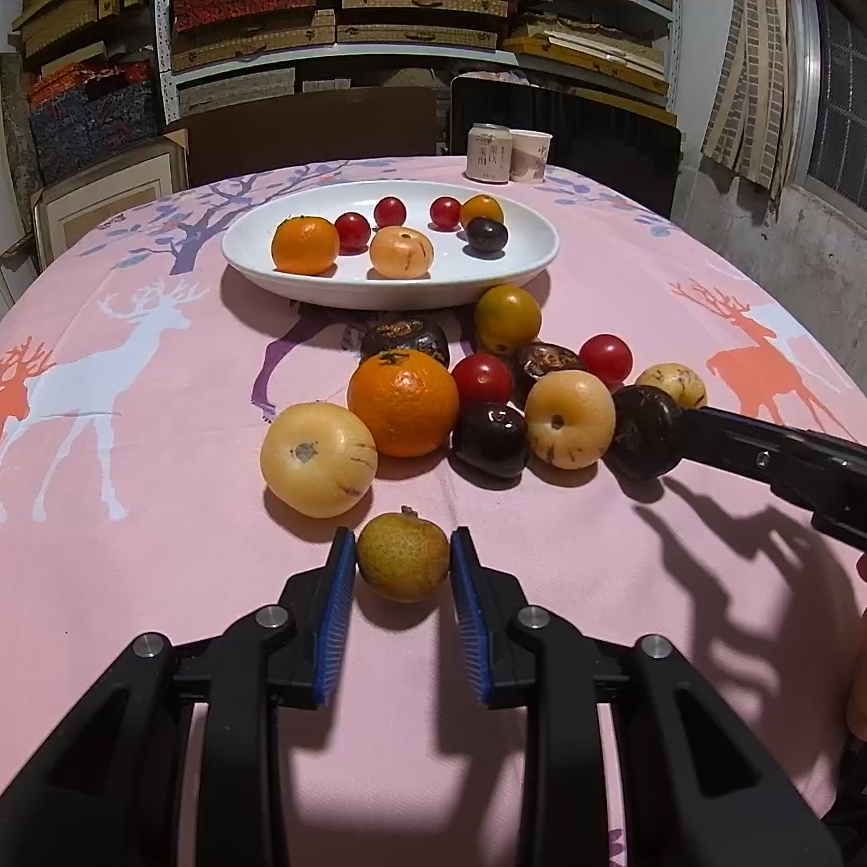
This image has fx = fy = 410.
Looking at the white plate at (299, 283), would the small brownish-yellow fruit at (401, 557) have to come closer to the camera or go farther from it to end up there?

farther

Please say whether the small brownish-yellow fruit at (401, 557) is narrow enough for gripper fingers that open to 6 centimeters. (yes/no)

yes

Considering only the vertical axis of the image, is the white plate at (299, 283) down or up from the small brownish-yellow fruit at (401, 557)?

up

